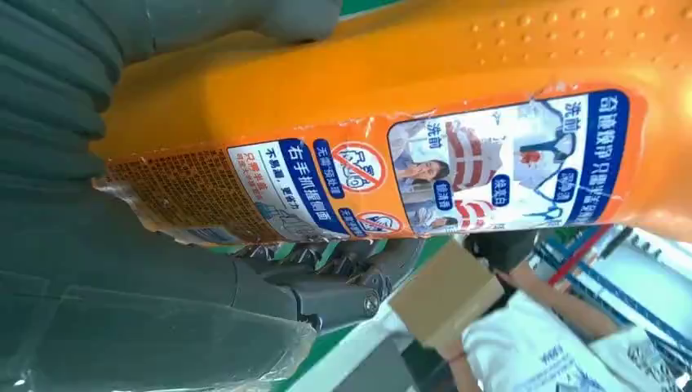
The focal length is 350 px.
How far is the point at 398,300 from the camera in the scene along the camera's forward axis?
74.5 centimetres

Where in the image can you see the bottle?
(456, 139)

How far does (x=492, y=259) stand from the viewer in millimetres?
760

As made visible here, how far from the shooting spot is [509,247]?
73.6 centimetres
